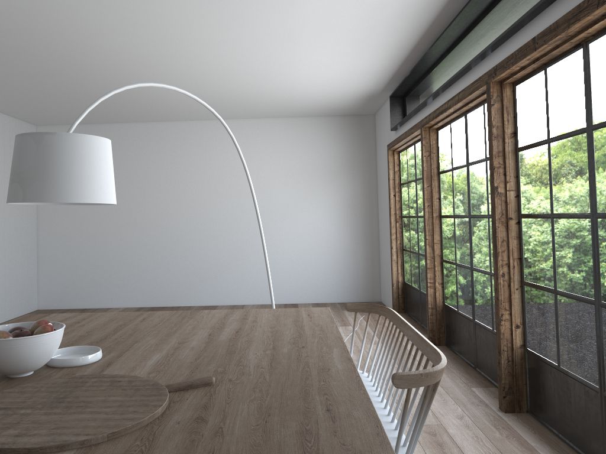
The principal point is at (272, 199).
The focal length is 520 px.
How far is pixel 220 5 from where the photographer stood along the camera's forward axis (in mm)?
3767

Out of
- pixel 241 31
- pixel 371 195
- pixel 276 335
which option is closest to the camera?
pixel 276 335

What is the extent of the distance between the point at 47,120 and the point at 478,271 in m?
6.40

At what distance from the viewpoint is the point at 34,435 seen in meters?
1.32

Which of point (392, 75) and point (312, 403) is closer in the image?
point (312, 403)

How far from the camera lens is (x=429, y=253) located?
5.19m

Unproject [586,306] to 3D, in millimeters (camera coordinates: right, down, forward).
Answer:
(1606, 550, 2672)

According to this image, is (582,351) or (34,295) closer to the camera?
(582,351)

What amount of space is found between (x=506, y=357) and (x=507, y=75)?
1.82m

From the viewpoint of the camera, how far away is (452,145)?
4769mm

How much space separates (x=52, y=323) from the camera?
2.09 metres

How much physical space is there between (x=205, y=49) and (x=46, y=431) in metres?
3.90

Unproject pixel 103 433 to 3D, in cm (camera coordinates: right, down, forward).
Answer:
(-43, 60, 133)

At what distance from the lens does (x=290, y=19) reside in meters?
4.06

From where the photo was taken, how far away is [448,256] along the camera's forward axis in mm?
4979

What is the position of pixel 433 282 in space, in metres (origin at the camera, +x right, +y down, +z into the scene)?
(1.59, 0.83, 5.18)

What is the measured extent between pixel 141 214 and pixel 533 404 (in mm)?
6085

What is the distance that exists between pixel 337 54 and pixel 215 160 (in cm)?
350

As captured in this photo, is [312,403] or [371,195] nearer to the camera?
[312,403]

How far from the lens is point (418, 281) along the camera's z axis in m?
6.18

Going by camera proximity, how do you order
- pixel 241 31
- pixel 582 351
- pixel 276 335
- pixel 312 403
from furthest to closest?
pixel 241 31, pixel 582 351, pixel 276 335, pixel 312 403

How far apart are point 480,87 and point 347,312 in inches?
164

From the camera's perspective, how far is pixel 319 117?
315 inches
